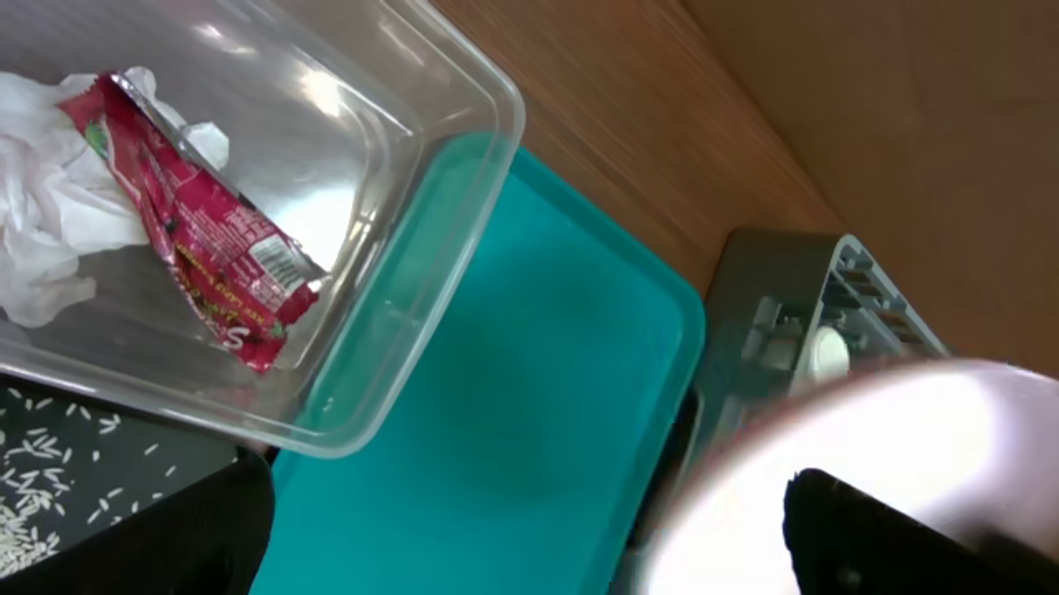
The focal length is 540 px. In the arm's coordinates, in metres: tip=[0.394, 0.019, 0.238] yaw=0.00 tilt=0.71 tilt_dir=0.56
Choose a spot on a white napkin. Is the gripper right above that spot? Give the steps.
White napkin: pixel (42, 199)
Where the gripper would land: (276, 327)
Gap right in the picture ≈ -0.085 m
Gap up in the picture ≈ 0.058 m
Picture right, in the arm's axes = (cos(yaw), sin(yaw)) = (cos(0.00), sin(0.00)) = (1.000, 0.000)
Picture up, in the arm's axes = (-sin(yaw), cos(yaw)) = (0.000, 1.000)
Move = gap right · picture right + gap up · picture up = -0.085 · (1.000, 0.000) + 0.058 · (0.000, 1.000) = (-0.085, 0.058) m
New position = tip + move = (0.394, 0.019) + (-0.085, 0.058) = (0.309, 0.077) m
Length of the move = √((-0.085)² + 0.058²) = 0.103 m
Lined up (within 0.02 m)? 0.103 ≥ 0.02, so no
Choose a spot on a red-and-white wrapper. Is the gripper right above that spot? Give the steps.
Red-and-white wrapper: pixel (207, 248)
Where the gripper would land: (276, 327)
Gap right in the picture ≈ -0.030 m
Gap up in the picture ≈ 0.039 m
Picture right, in the arm's axes = (cos(yaw), sin(yaw)) = (cos(0.00), sin(0.00)) = (1.000, 0.000)
Picture up, in the arm's axes = (-sin(yaw), cos(yaw)) = (0.000, 1.000)
Move = gap right · picture right + gap up · picture up = -0.030 · (1.000, 0.000) + 0.039 · (0.000, 1.000) = (-0.030, 0.039) m
New position = tip + move = (0.394, 0.019) + (-0.030, 0.039) = (0.364, 0.058) m
Length of the move = √((-0.030)² + 0.039²) = 0.049 m
Lined up (within 0.02 m)? 0.049 ≥ 0.02, so no
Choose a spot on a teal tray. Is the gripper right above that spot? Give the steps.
Teal tray: pixel (546, 414)
Where the gripper would land: (276, 327)
Gap right in the picture ≈ 0.192 m
Gap up in the picture ≈ -0.087 m
Picture right, in the arm's axes = (cos(yaw), sin(yaw)) = (cos(0.00), sin(0.00)) = (1.000, 0.000)
Picture up, in the arm's axes = (-sin(yaw), cos(yaw)) = (0.000, 1.000)
Move = gap right · picture right + gap up · picture up = 0.192 · (1.000, 0.000) + (-0.087) · (0.000, 1.000) = (0.192, -0.087) m
New position = tip + move = (0.394, 0.019) + (0.192, -0.087) = (0.586, -0.068) m
Length of the move = √(0.192² + (-0.087)²) = 0.211 m
Lined up (within 0.02 m)? 0.211 ≥ 0.02, so no
